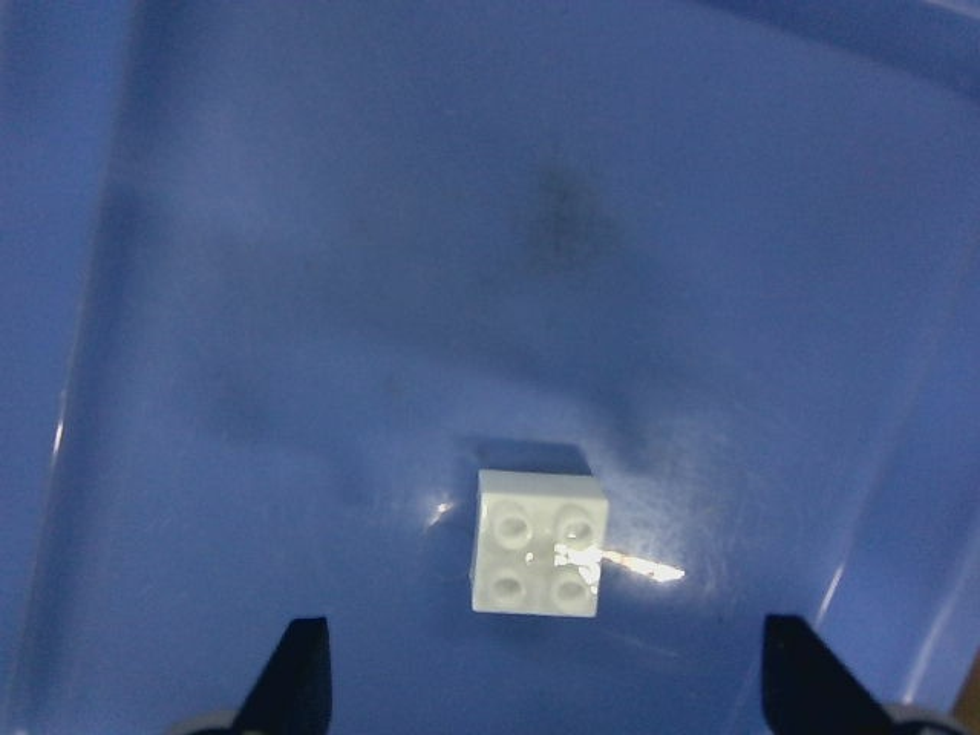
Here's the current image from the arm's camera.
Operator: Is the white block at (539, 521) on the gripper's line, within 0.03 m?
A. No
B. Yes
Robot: B.
